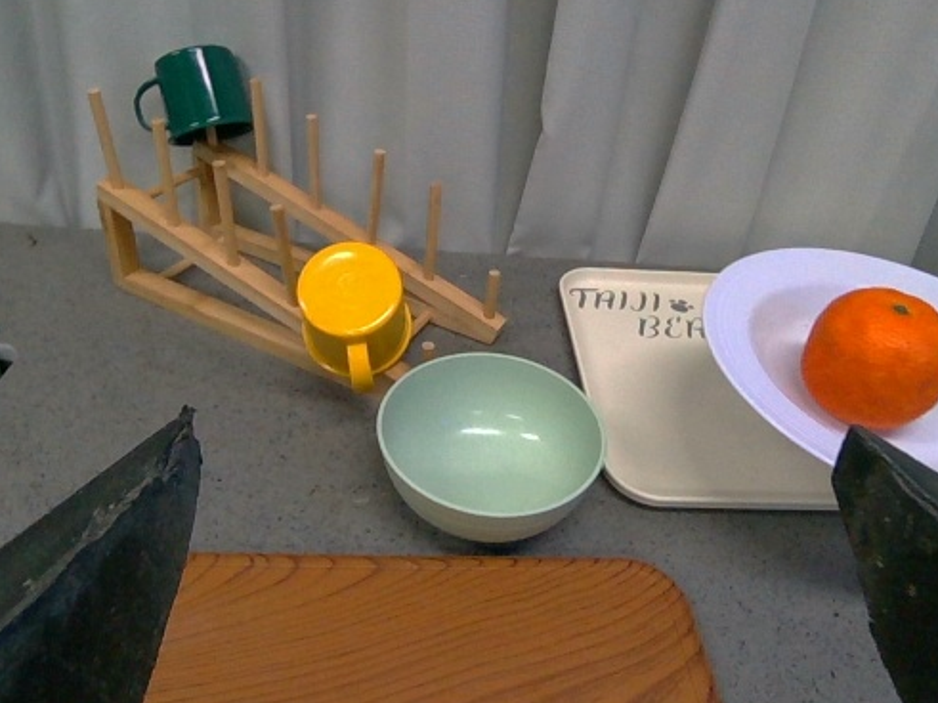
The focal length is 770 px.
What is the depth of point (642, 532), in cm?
46.4
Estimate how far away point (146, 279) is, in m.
0.645
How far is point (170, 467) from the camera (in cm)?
8.9
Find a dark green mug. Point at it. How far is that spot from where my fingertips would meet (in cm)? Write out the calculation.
Where the fingertips would meet: at (518, 445), depth ≈ 10.2 cm
Dark green mug: at (197, 86), depth ≈ 63.3 cm
Ahead = object depth - fingertip depth = 63.3 - 10.2 = 53.1 cm
Right of the fingertips ≈ -21.2 cm
Down from the fingertips ≈ -20.2 cm
Distance = sqrt(ahead^2 + right^2 + down^2) = sqrt(53.1^2 + (-21.2)^2 + (-20.2)^2) = 60.6 cm
